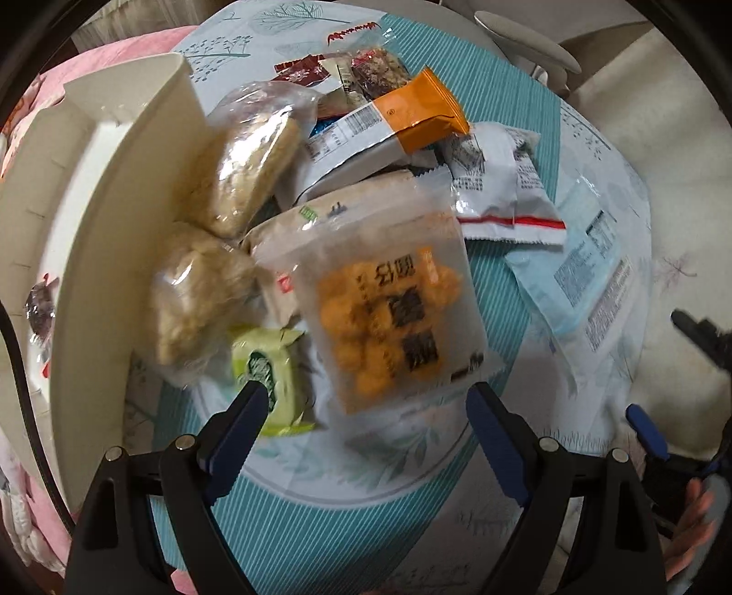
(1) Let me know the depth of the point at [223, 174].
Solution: Approx. 13.5 cm
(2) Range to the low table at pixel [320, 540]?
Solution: Approx. 17.6 cm
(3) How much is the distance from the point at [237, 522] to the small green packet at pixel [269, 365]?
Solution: Approx. 15.4 cm
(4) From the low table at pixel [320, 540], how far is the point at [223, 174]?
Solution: Approx. 27.8 cm
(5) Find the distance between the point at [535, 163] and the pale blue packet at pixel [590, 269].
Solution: Approx. 11.1 cm
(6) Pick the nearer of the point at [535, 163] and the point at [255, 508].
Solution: The point at [255, 508]
